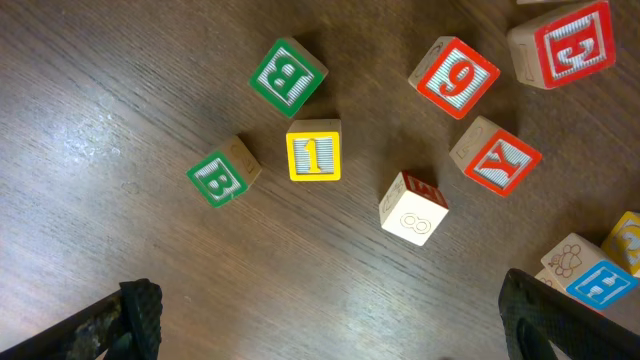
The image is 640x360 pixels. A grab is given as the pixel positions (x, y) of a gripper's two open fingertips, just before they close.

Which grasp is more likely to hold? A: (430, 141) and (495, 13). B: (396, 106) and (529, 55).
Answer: A

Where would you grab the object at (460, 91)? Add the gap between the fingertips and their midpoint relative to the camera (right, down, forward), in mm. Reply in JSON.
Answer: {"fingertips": [[408, 46], [481, 102]], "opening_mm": 54, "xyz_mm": [71, -60, 184]}

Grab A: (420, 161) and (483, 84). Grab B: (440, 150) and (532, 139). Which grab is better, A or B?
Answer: B

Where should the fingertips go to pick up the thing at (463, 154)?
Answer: [[458, 182], [523, 119]]

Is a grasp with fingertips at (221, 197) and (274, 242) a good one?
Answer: No

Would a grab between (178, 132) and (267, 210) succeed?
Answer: Yes

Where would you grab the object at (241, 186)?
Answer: [[187, 126], [266, 208]]

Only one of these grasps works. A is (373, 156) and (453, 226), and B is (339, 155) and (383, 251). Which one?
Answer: A

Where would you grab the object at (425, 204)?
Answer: [[372, 166], [438, 233]]

